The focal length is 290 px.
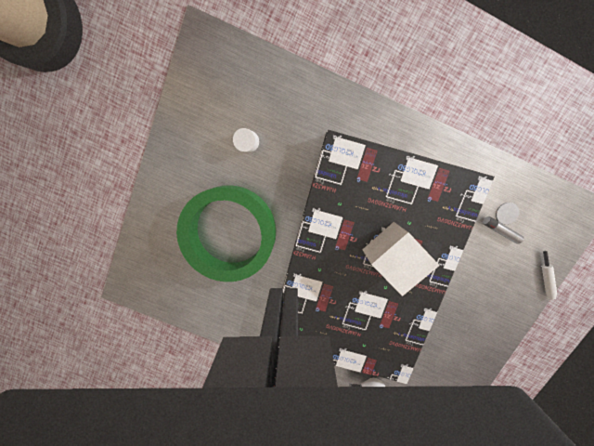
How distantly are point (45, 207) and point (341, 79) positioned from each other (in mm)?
355

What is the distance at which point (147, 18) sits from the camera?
0.28 meters

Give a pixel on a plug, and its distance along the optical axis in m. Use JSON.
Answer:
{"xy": [548, 277], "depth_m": 0.314}

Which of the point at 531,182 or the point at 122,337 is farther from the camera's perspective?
the point at 122,337

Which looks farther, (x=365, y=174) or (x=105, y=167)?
(x=105, y=167)

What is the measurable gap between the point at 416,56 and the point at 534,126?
14.1cm

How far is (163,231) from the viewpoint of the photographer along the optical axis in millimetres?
325

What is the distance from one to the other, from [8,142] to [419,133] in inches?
17.22

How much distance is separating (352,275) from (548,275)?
0.715 feet

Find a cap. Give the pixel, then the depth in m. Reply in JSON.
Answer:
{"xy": [245, 140], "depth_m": 0.277}

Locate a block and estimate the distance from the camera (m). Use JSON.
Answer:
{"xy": [399, 258], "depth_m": 0.251}

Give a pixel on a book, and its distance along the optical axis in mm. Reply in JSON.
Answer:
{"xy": [350, 222], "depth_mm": 288}

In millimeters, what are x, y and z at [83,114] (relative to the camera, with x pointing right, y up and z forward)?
(-224, 114, 301)

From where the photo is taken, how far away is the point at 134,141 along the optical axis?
1.003ft

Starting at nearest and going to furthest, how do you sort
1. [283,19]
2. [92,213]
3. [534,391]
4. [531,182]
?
[283,19]
[531,182]
[92,213]
[534,391]

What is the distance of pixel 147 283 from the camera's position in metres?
0.34

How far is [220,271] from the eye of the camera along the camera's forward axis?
1.010 feet

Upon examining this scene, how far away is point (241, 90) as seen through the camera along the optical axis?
289 millimetres

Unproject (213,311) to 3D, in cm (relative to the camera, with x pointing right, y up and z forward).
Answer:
(-10.0, -10.7, 34.5)

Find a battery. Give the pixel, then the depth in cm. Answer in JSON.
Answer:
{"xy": [503, 229], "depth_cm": 30.2}

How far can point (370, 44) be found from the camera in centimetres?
27.8

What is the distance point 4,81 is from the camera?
0.30 meters
